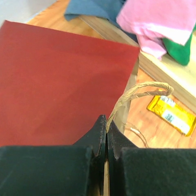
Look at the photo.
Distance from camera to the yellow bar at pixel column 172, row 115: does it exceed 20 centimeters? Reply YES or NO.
YES

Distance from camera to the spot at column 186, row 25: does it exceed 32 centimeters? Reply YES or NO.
NO

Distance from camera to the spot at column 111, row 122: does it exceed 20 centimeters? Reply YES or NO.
NO

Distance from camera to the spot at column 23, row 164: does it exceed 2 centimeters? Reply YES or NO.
YES

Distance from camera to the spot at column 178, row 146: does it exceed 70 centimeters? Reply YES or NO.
NO

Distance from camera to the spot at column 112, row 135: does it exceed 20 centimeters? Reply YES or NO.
NO

